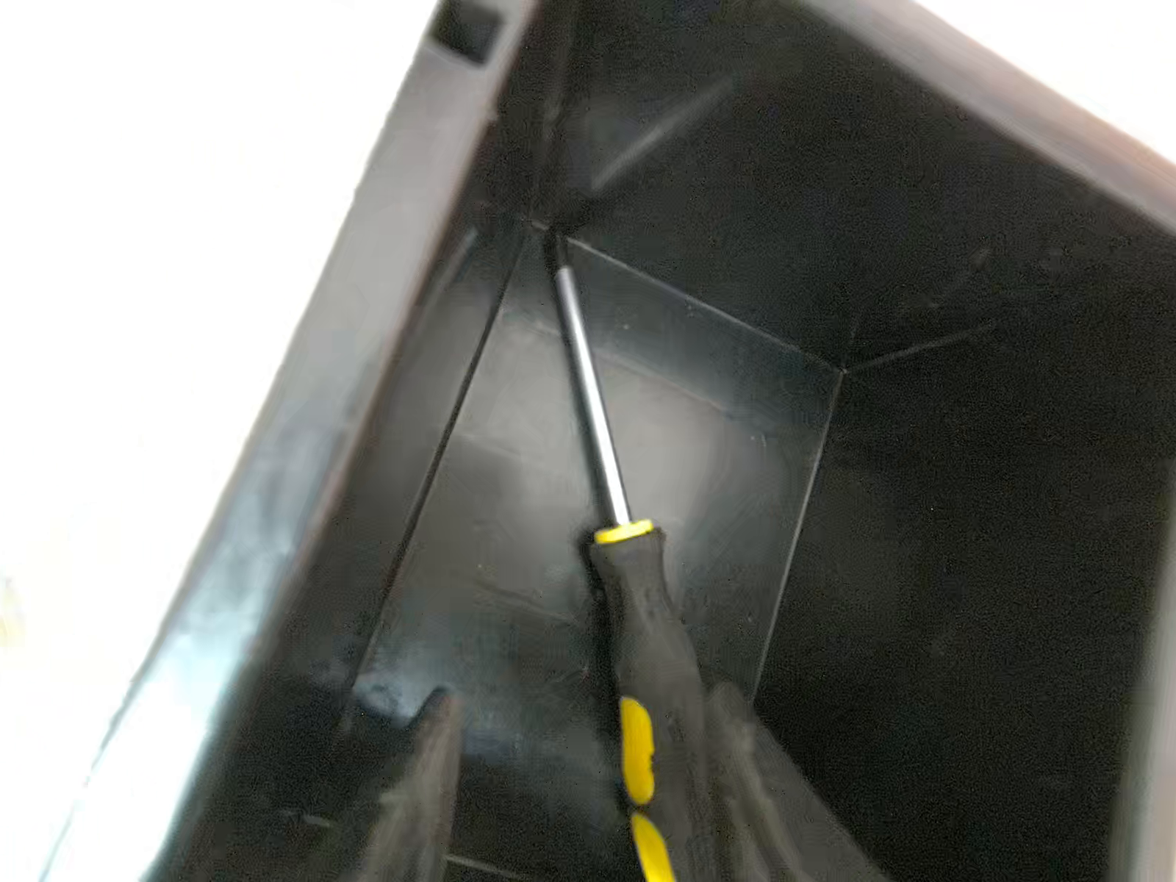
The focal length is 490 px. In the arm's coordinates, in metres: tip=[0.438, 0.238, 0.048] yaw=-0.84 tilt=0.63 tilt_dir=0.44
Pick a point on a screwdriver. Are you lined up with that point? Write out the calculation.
Screwdriver: pixel (637, 610)
Spot straight below the gripper: (570, 667)
Offset right in the image: about 0.016 m
Offset up in the image: about 0.014 m
Image right, in the arm's axes = (cos(yaw), sin(yaw)) = (cos(-0.84), sin(-0.84)) = (0.667, -0.745)
Image up, in the arm's axes = (-sin(yaw), cos(yaw)) = (0.745, 0.667)
Move = offset right * image right + offset up * image up = 0.016 * (0.667, -0.745) + 0.014 * (0.745, 0.667) = (0.021, -0.003) m
Target = tip + move = (0.438, 0.238) + (0.021, -0.003) = (0.459, 0.235) m
Length of the move = sqrt(0.021^2 + (-0.003)^2) = 0.021 m
Lined up (within 0.02 m)? 0.021 >= 0.02, so no
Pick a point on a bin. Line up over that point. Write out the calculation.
Bin: pixel (979, 268)
Spot straight below the gripper: (570, 667)
Offset right in the image: about 0.062 m
Offset up in the image: about 0.076 m
Image right, in the arm's axes = (cos(yaw), sin(yaw)) = (cos(-0.84), sin(-0.84)) = (0.667, -0.745)
Image up, in the arm's axes = (-sin(yaw), cos(yaw)) = (0.745, 0.667)
Move = offset right * image right + offset up * image up = 0.062 * (0.667, -0.745) + 0.076 * (0.745, 0.667) = (0.098, 0.005) m
Target = tip + move = (0.438, 0.238) + (0.098, 0.005) = (0.536, 0.243) m
Length of the move = sqrt(0.098^2 + 0.005^2) = 0.098 m
Lined up before the move (within 0.02 m)? 0.098 >= 0.02, so no
